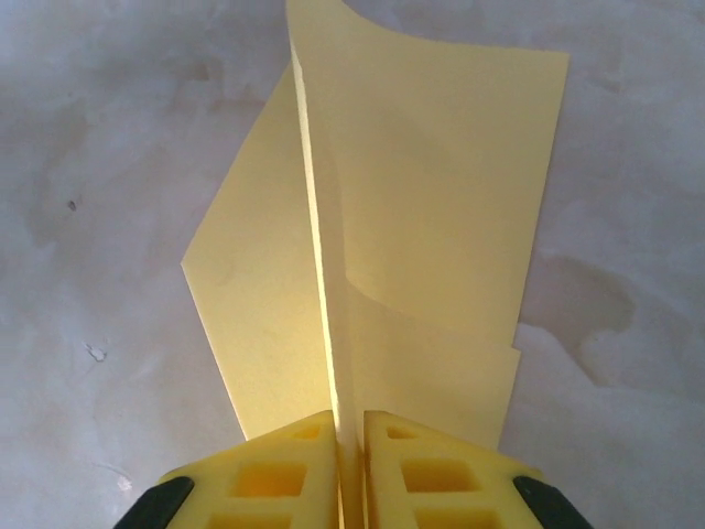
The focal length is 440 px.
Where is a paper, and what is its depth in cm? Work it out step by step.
Location: (424, 137)
Edges: (199, 229), (519, 305)
Size in the image = sqrt((519 - 199)**2 + (305 - 229)**2) = 329 px
Physical size ~ 9.8 cm
Distance from the camera = focal length * physical size / size in the image = 440 * 9.8 / 329 = 13.1 cm
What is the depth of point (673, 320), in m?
0.108
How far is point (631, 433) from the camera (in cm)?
9.9
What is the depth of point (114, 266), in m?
0.136
